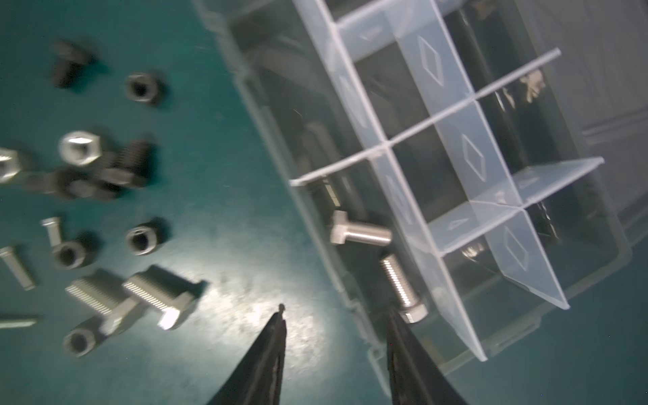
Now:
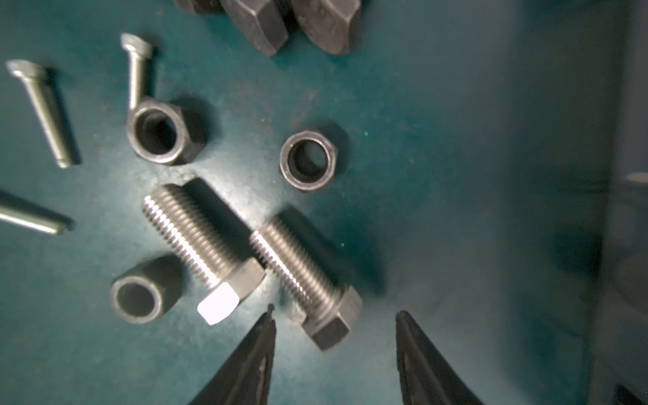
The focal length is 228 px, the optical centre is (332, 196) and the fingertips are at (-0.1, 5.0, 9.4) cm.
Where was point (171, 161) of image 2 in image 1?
[80, 265]
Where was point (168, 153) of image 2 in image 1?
[75, 262]
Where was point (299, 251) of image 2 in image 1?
[155, 284]
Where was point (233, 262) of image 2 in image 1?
[119, 302]
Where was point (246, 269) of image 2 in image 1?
[126, 302]
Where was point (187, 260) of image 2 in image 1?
[94, 309]
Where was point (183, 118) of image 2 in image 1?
[81, 243]
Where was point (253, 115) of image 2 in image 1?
[116, 229]
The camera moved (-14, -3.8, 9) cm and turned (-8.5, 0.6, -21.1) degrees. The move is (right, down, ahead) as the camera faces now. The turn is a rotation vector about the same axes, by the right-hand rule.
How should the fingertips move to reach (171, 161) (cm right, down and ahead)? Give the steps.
Same point in image 1: (80, 265)
Lens distortion: small
Corrected for the turn = (80, 265) rotated by (8.5, -0.6, 21.1) degrees = (74, 136)
Disparity in x = 74 - 171 = -97 px
Pixels from centre = 74 - 332 = -258 px
Depth = (focal length · move right - pixels from centre · move ahead) / disparity = (228 · (-14) - (-258) · 9) / (-97) = (-3192 - (-2322)) / (-97) = -870 / (-97) = 9.0 cm
Right of the camera = (x - centre x) · depth / focal length = (171 - 332) · 9.0 / 228 = -6.4 cm
Down from the camera = (y - centre y) · depth / focal length = (161 - 196) · 9.0 / 228 = -1.4 cm
From the fingertips = (right, down, depth) - fingertips = (-6.4, -1.4, 9.0) - (-0.1, 5.0, 9.4) = (-6.3, -6.4, -0.4) cm
If I closed now, would that point be between the fingertips? no
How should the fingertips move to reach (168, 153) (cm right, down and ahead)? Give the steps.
Same point in image 1: (75, 262)
Lens distortion: small
Corrected for the turn = (75, 262) rotated by (8.5, -0.6, 21.1) degrees = (69, 131)
Disparity in x = 69 - 168 = -99 px
Pixels from centre = 69 - 332 = -263 px
Depth = (focal length · move right - pixels from centre · move ahead) / disparity = (228 · (-14) - (-263) · 9) / (-99) = (-3192 - (-2367)) / (-99) = -825 / (-99) = 8.3 cm
Right of the camera = (x - centre x) · depth / focal length = (168 - 332) · 8.3 / 228 = -6.0 cm
Down from the camera = (y - centre y) · depth / focal length = (153 - 196) · 8.3 / 228 = -1.6 cm
From the fingertips = (right, down, depth) - fingertips = (-6.0, -1.6, 8.3) - (-0.1, 5.0, 9.4) = (-5.9, -6.6, -1.1) cm
If I closed now, would that point be between the fingertips? no
